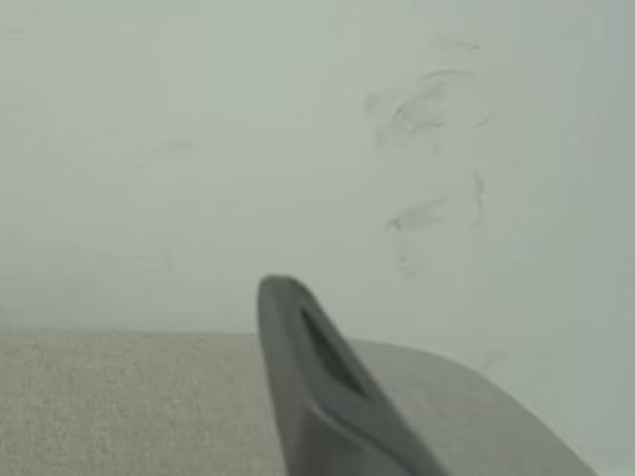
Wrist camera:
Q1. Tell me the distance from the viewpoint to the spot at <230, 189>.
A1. 23.9 inches

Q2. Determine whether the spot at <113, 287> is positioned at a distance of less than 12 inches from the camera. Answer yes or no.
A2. no

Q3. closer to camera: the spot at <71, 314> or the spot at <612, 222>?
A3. the spot at <71, 314>

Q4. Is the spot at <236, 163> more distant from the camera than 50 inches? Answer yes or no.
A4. no

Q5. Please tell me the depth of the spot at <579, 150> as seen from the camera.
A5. 27.6 inches

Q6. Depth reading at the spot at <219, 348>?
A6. 17.4 inches

